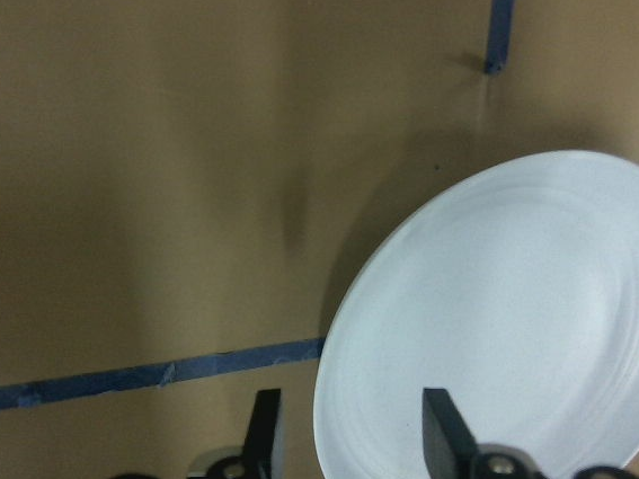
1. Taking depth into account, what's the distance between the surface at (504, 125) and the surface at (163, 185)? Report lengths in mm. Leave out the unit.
140
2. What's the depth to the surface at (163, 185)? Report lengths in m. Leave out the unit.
0.187
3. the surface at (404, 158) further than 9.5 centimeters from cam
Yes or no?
yes
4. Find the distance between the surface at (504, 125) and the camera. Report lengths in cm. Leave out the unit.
21.9
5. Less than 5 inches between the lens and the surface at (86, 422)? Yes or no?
no
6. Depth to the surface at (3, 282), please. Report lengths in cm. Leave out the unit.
18.1
